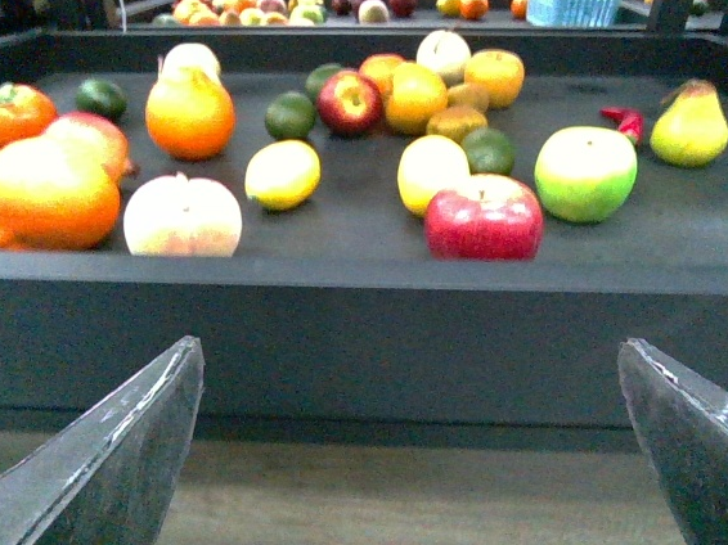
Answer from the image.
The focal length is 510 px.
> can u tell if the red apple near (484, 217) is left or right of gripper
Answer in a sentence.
To bring the tool in line with the red apple near (484, 217), nudge it right.
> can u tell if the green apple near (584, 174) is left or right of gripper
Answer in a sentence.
To bring the tool in line with the green apple near (584, 174), nudge it right.
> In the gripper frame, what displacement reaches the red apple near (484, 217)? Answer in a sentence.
In the end effector's own frame, reaching the red apple near (484, 217) takes a move of 7.2 cm right, 9.0 cm down and 23.5 cm forward.
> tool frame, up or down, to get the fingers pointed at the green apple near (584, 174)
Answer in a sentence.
In the gripper frame, the vertical direction toward the green apple near (584, 174) is down.
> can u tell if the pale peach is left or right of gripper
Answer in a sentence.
To bring the tool in line with the pale peach, nudge it left.
